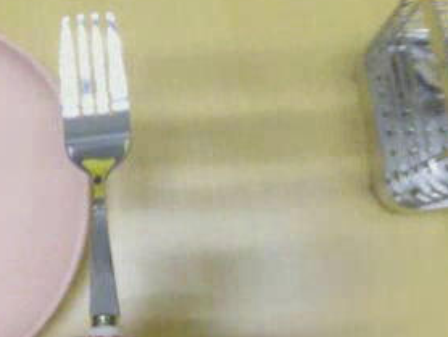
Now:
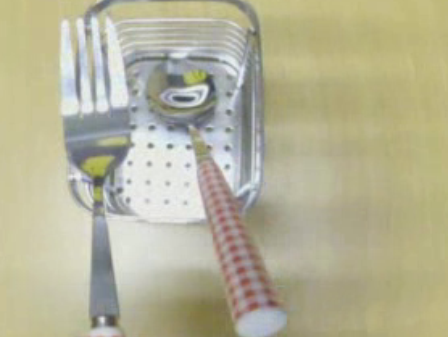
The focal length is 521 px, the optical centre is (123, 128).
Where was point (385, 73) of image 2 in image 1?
out of view
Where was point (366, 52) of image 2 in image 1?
out of view
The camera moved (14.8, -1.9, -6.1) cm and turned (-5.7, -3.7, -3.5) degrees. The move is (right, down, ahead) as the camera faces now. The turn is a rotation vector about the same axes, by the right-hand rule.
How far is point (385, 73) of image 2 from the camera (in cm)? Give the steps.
Match in image 1: out of view, so can't triangulate
Estimated depth ≈ 29.0 cm
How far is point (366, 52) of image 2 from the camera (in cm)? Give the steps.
Match in image 1: out of view, so can't triangulate
Estimated depth ≈ 29.4 cm
